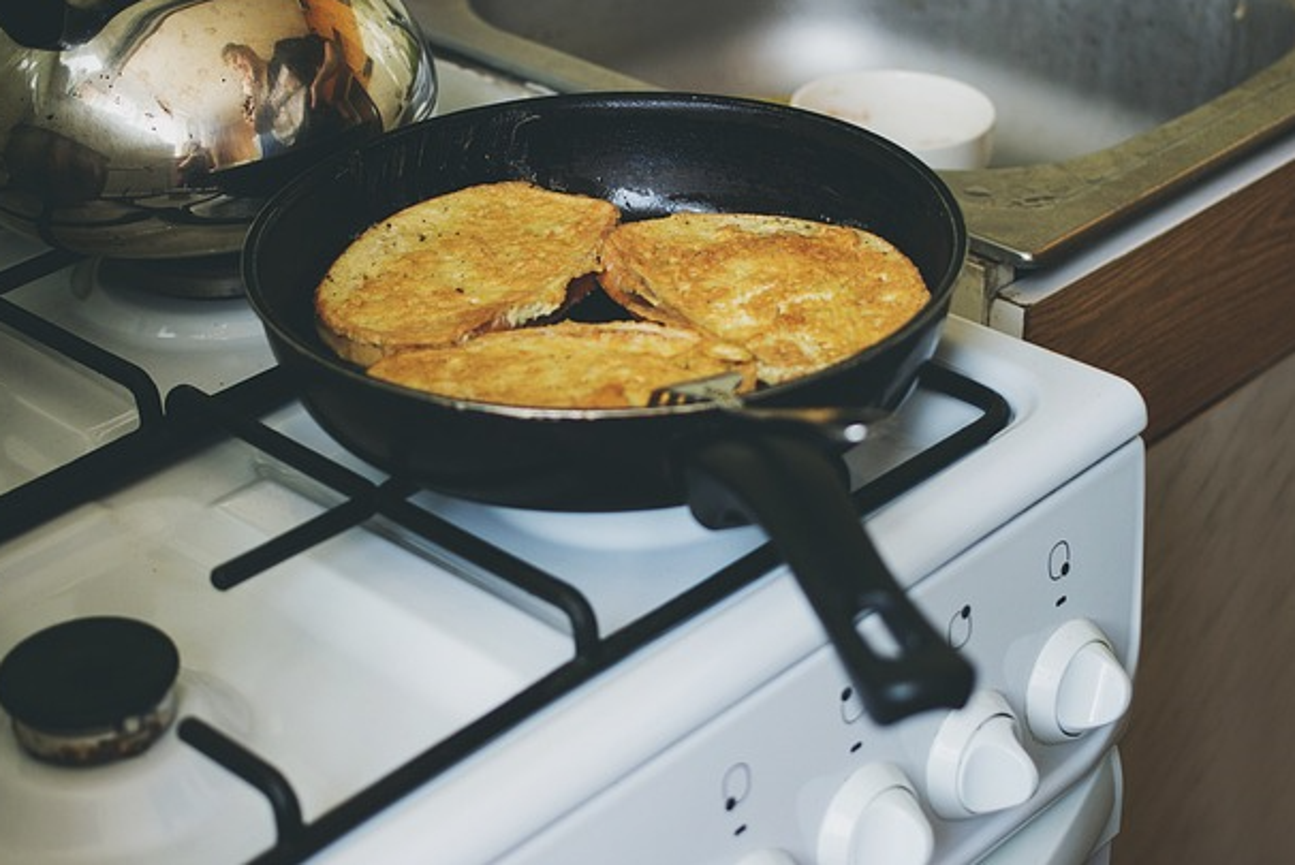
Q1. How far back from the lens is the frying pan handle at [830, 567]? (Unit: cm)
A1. 79.4 centimetres from the camera.

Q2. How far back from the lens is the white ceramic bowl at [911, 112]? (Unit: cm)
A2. 153.4 centimetres from the camera.

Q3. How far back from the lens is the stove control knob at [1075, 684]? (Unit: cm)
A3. 98.0 centimetres from the camera.

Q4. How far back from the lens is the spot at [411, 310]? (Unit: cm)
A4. 101.4 centimetres from the camera.

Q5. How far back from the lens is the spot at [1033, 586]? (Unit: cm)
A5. 96.7 centimetres from the camera.

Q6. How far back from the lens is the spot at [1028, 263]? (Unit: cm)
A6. 113.7 centimetres from the camera.

